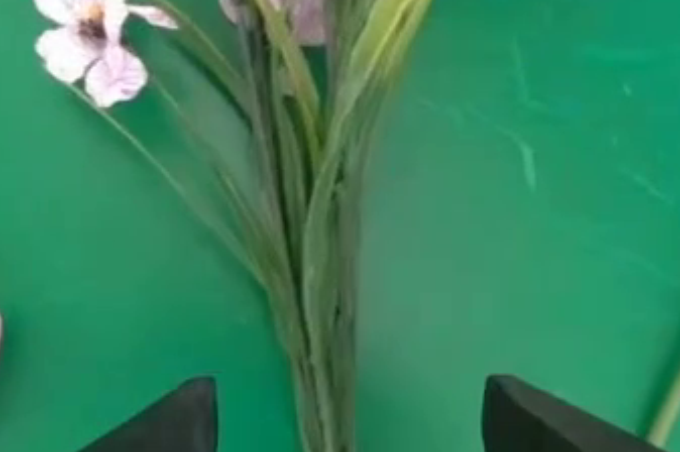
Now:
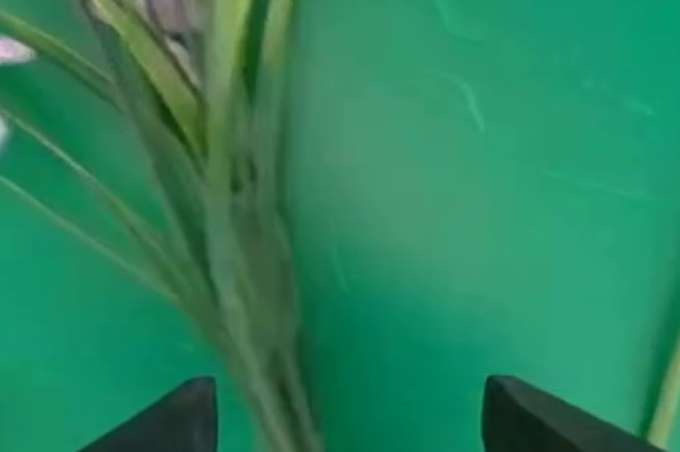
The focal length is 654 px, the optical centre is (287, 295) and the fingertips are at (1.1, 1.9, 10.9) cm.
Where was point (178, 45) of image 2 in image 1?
[298, 55]
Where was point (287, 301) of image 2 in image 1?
[343, 290]
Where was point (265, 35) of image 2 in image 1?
[389, 58]
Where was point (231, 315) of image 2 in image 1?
[308, 284]
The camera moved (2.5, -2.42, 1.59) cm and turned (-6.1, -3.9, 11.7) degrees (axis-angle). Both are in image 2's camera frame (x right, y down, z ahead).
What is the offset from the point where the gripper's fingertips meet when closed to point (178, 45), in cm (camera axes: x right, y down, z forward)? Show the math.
Match in image 1: (298, 55)
Lens distortion: small
With the camera's turn undone = (298, 55) rotated by (6.1, 3.9, -11.7) degrees = (285, -29)
Shift in x = 285 - 178 = 107 px
Pixels from centre = 285 - 287 = -2 px
Depth = (focal length × move right - pixels from centre × move ahead) / shift = (654 × 2.5 - (-2) × 1.59) / 107 = (1635 - (-3.18)) / 107 = 1638.18 / 107 = 15.3 cm
Right of the camera = (x - centre x) × depth / focal length = (178 - 287) × 15.3 / 654 = -2.6 cm
Down from the camera = (y - centre y) × depth / focal length = (45 - 295) × 15.3 / 654 = -5.8 cm
Offset = (right, down, depth) - fingertips = (-2.6, -5.8, 15.3) - (1.1, 1.9, 10.9) = (-3.7, -7.7, 4.4) cm
Would closing now pinch that exact spot? no
